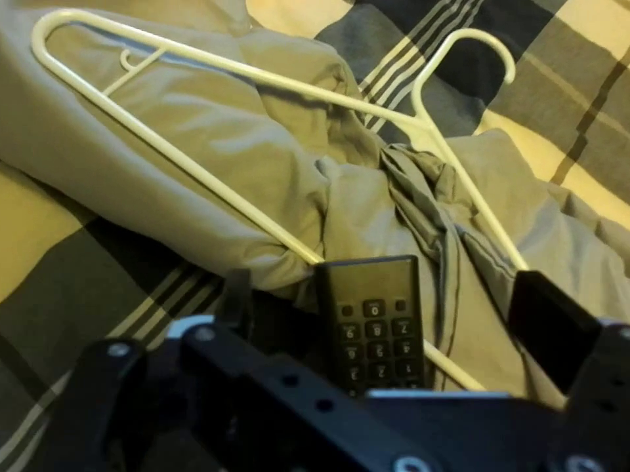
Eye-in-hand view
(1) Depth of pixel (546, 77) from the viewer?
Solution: 43.4 centimetres
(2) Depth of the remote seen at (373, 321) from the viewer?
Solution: 23.6 centimetres
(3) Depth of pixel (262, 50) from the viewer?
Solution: 30.5 centimetres
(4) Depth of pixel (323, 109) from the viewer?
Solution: 30.6 centimetres
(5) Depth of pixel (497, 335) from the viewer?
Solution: 26.6 centimetres
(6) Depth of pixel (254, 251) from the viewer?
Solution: 25.2 centimetres
